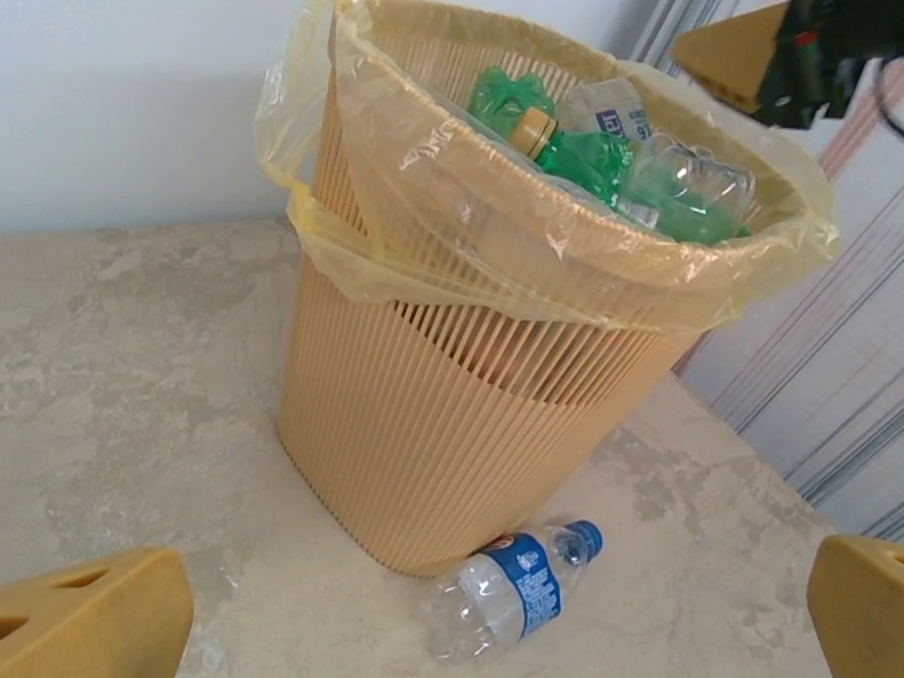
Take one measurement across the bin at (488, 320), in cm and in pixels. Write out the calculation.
True size ~ 26.6 cm
Opposite edges: (297, 20), (632, 407)
Size in the image = sqrt((632 - 297)**2 + (407 - 20)**2) = 512 px
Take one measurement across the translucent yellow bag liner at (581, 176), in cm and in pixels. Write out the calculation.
True size ~ 31.2 cm
Opposite edges: (257, 133), (832, 210)
Size in the image = sqrt((832 - 257)**2 + (210 - 133)**2) = 580 px
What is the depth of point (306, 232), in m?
0.30
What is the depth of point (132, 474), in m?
0.41
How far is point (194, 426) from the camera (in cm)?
44.9
